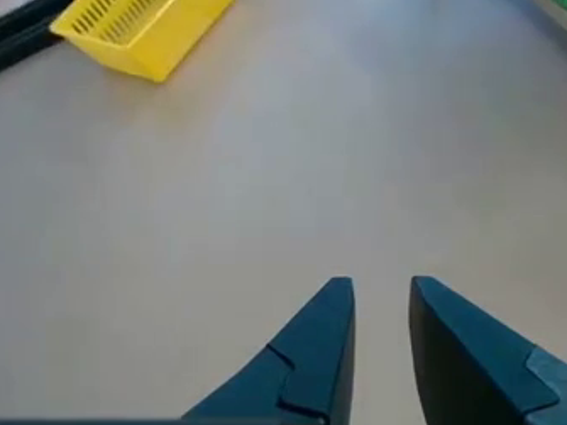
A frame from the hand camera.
What is the depth value of pixel [481, 139]?
A: 24 centimeters
B: 36 centimeters
C: 56 centimeters
D: 15 centimeters
B

I need to know which is nearer the camera, pixel [371, 63] or pixel [144, 95].
A: pixel [144, 95]
B: pixel [371, 63]
B

How far is pixel [501, 21] from where the picture was taken?
A: 75 centimeters
B: 42 centimeters
C: 23 centimeters
D: 134 centimeters
B

Pixel [351, 117] is how far from the camera?
A: 70 centimeters
B: 25 centimeters
C: 15 centimeters
D: 42 centimeters
D

Estimate how far from the lens pixel [4, 375] is.
A: 21 centimeters
B: 6 centimeters
C: 11 centimeters
D: 40 centimeters
D

What's the depth of pixel [0, 353] in this frame?
A: 284 centimeters
B: 79 centimeters
C: 42 centimeters
D: 150 centimeters
C

